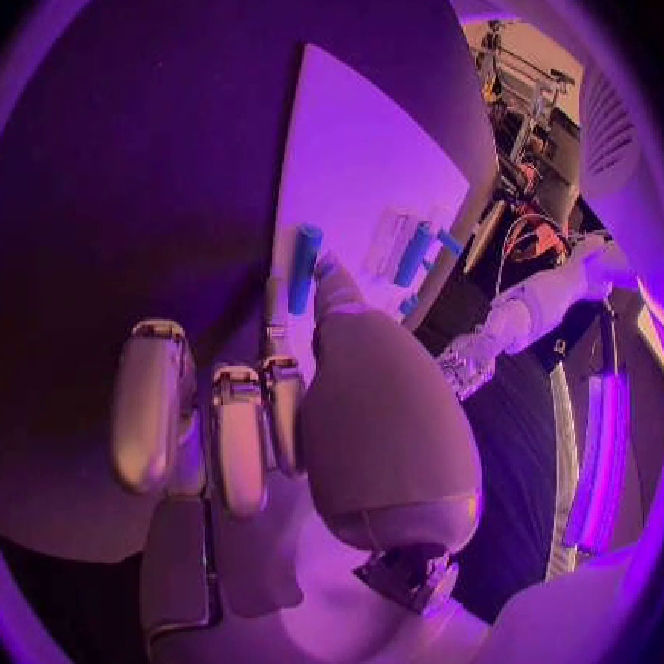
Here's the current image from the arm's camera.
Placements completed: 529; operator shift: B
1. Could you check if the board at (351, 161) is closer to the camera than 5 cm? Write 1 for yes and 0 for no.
0
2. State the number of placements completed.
529 placements
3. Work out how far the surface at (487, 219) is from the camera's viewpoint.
128.4 cm
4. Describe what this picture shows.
A robot hand reaches over a dark table holding a pale board with blue cylindrical pieces, with another robotic arm and a cluttered room visible to the right.
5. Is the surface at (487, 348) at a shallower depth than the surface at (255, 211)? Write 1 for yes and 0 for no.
0
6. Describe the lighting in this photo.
The scene is dim and bathed in a strong purple tint.
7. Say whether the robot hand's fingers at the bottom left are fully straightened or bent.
Bent
